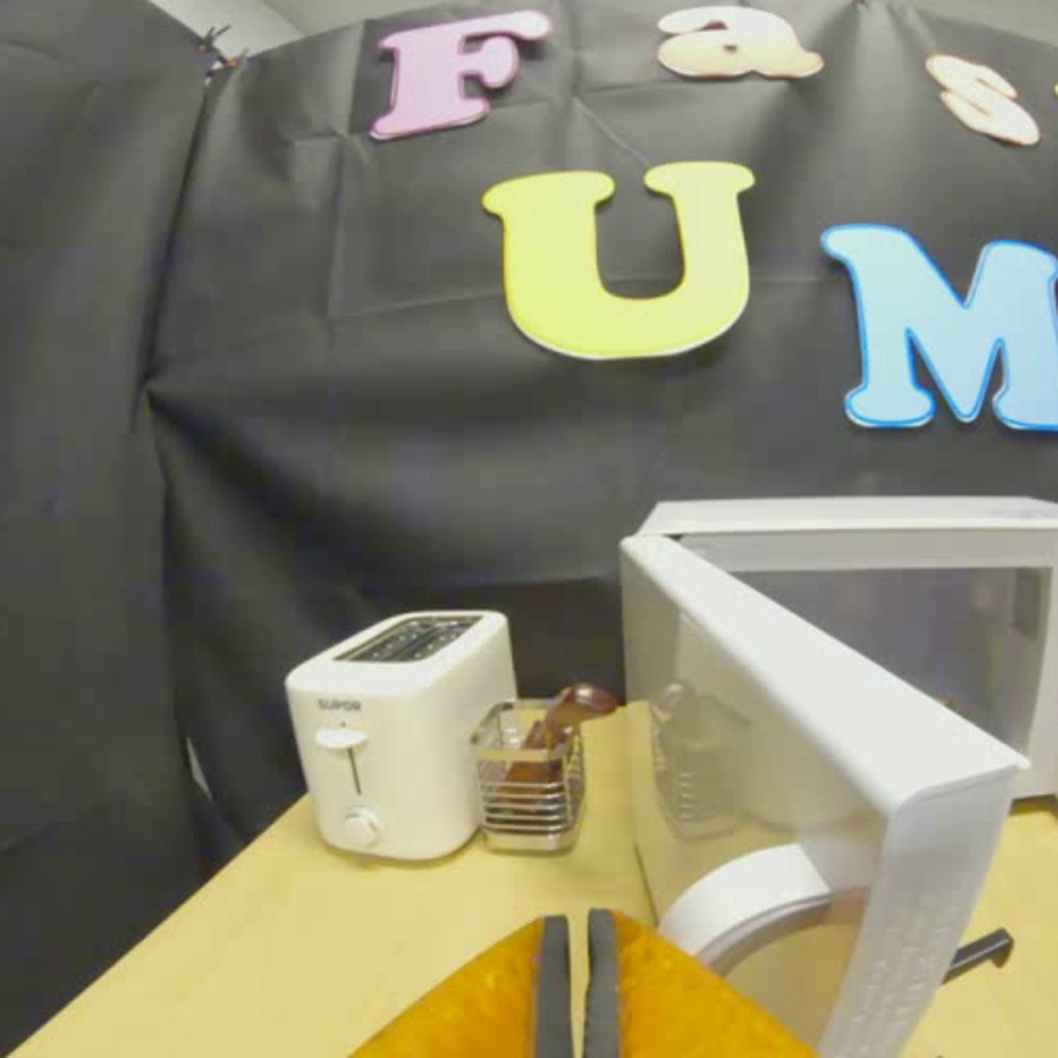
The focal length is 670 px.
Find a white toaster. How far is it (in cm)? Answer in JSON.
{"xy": [390, 700], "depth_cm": 46.7}
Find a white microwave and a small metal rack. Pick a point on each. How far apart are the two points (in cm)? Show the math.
White microwave: pixel (1010, 599), depth ~ 46.5 cm
Small metal rack: pixel (523, 768), depth ~ 51.4 cm
Offset across the image ~ 42.3 cm
Depth offset = 51.4 - 46.5 = 4.9 cm
Straight-line distance = sqrt(offset across the image**2 + depth offset**2) = sqrt(42.3**2 + 4.9**2) = 42.6 cm
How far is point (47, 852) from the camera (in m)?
0.568
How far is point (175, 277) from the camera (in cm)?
77.1
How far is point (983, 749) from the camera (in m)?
0.116
